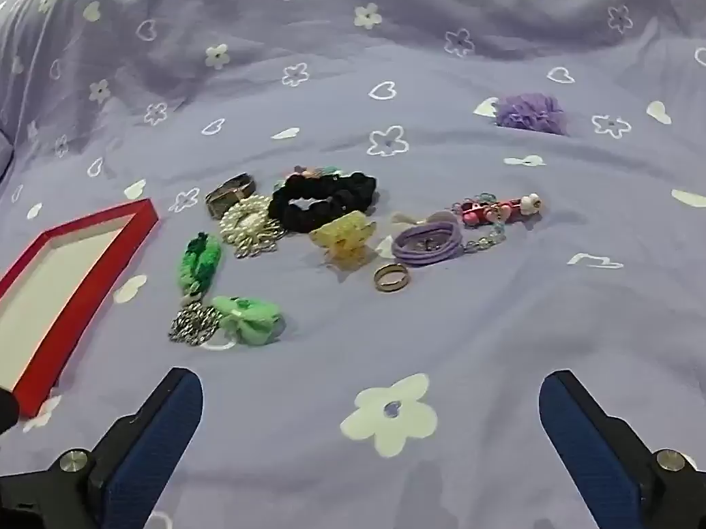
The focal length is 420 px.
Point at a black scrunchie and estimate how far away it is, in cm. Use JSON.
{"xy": [337, 195], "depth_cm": 33.4}
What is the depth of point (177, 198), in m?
0.472
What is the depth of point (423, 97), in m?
0.499
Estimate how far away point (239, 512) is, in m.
0.156
